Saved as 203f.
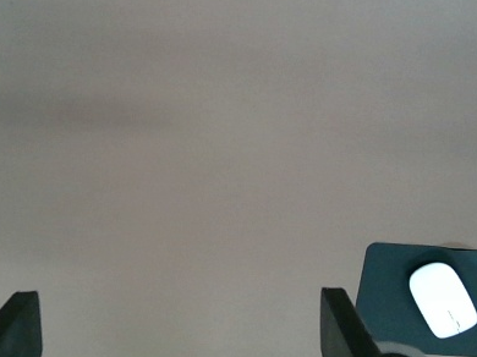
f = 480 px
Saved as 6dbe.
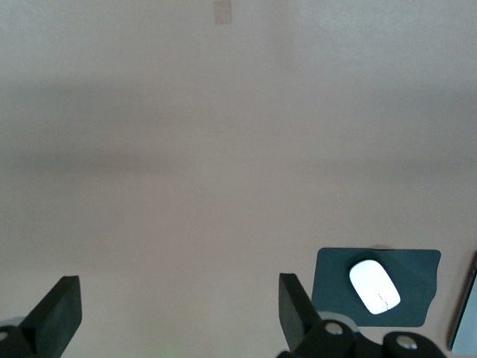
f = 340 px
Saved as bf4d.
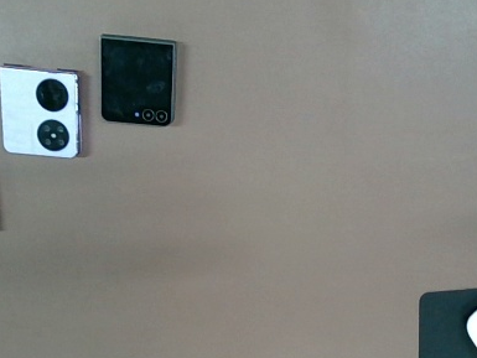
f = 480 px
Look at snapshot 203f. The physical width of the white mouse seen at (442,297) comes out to 5.7 centimetres.
